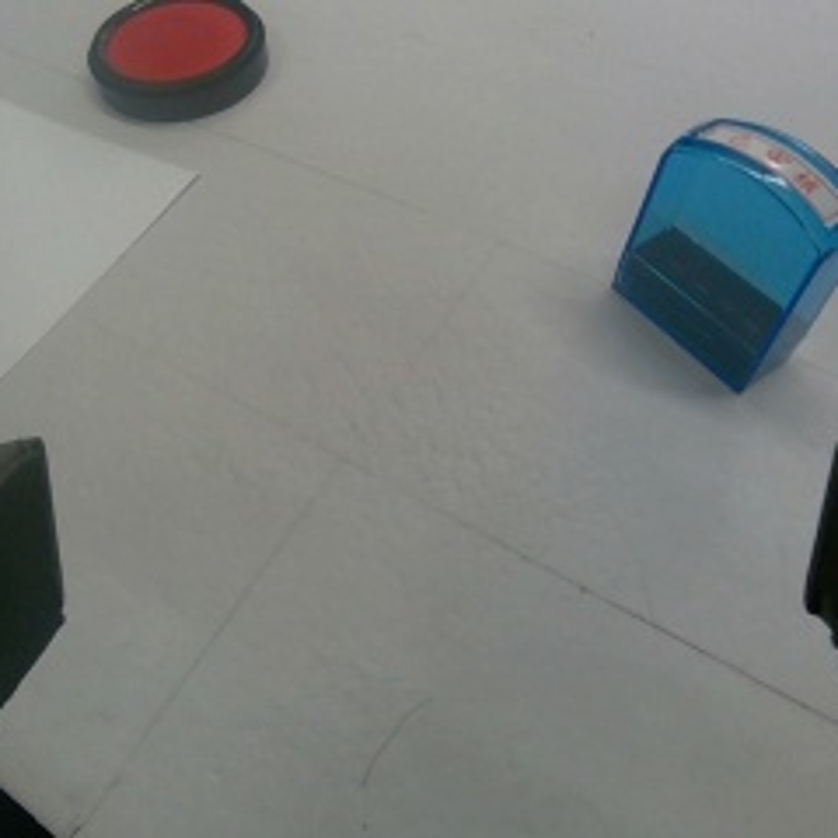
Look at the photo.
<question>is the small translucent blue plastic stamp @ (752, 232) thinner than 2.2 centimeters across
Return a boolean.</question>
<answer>false</answer>
